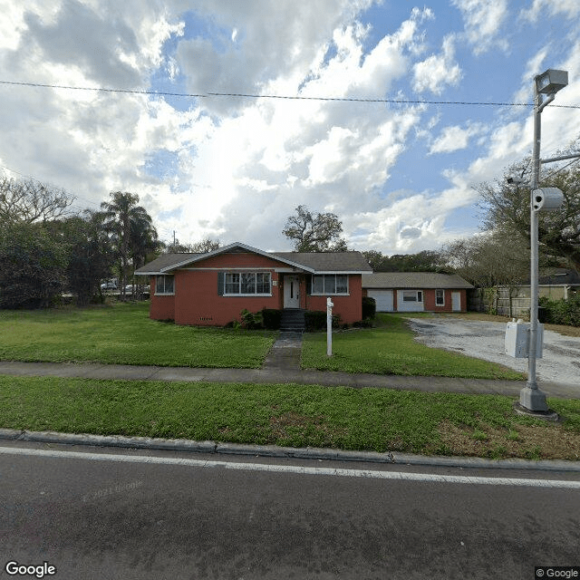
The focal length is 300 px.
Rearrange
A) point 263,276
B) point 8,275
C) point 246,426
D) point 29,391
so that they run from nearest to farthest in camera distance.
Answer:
point 246,426 < point 29,391 < point 263,276 < point 8,275

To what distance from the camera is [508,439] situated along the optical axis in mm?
4359

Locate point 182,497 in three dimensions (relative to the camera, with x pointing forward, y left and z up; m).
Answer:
(3.15, 1.13, -2.19)

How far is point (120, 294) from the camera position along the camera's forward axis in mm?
35094

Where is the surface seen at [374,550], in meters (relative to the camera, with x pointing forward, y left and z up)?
(2.51, -0.71, -2.20)

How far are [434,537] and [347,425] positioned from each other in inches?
78.7

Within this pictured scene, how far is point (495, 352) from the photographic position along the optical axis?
10.7 meters

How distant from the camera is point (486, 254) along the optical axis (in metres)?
25.9

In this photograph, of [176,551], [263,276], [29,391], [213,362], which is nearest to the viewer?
[176,551]

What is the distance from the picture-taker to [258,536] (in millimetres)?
2633

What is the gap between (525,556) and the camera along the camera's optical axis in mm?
2471

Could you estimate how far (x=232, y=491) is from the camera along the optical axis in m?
3.25

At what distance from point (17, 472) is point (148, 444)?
140cm

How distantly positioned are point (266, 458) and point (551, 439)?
4.15 metres

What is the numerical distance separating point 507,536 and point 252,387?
4.53 meters

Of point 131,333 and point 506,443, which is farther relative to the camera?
point 131,333

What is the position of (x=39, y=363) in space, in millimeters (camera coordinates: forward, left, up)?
(7945, 6674, -1967)

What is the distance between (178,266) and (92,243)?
18.7 m

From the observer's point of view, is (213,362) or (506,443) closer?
(506,443)

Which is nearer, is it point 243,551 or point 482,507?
point 243,551

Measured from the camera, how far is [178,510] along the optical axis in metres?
2.94

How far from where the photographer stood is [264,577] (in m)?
2.25

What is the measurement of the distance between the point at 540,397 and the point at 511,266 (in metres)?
22.7
